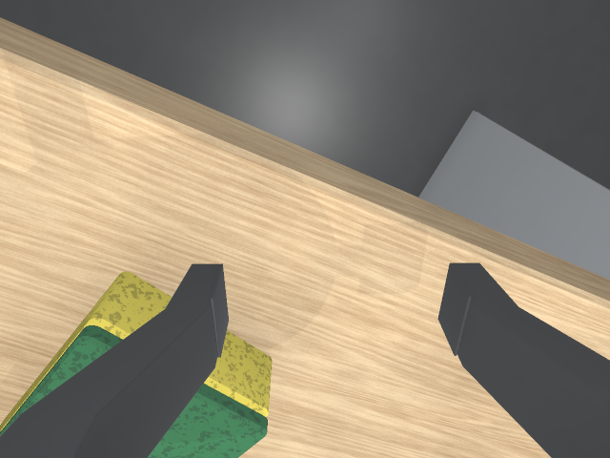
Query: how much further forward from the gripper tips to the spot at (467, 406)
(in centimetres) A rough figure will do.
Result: Looks like 2 centimetres.
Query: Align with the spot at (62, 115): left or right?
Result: Left, judging by the image.
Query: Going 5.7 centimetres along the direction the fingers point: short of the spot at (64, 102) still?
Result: no
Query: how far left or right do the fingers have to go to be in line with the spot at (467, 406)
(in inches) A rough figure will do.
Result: About 2 inches to the right.
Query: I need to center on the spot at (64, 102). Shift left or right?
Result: The answer is left.
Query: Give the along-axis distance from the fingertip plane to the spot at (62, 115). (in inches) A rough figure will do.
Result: About 1 inch, forward only.
